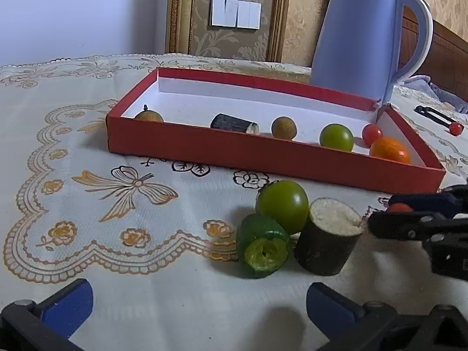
To bring the cherry tomato at (386, 147) horizontally closer to the green fruit at (260, 237), is moving it rightward in the image the wrong way? yes
If they were exactly equal in size, which would fill less of the frame: the green fruit at (260, 237) or the red ball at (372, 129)? the red ball
If the red ball tows the green fruit at (260, 237) behind it, which way is the pair heading in the image, left or right? right
With the camera turning rightward, would whatever is at the centre of the current view leave the shot later or earlier than the red ball? earlier
